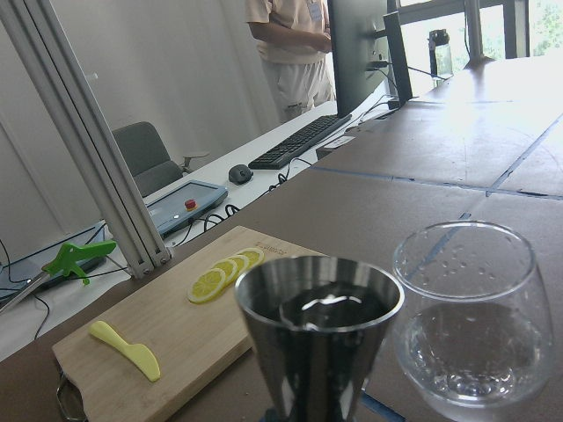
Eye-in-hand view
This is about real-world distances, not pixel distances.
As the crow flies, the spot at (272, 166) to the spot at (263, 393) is 0.94 m.
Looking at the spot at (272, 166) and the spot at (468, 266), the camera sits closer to the spot at (468, 266).
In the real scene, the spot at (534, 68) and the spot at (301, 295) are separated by 1.20 m, point to point.
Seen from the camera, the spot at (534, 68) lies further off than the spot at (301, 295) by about 0.90 m.
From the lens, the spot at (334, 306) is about 0.18 m away.
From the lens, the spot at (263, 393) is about 0.41 m away.
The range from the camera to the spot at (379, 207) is 0.67 m.
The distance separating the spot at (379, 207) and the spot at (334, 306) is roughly 0.51 m.
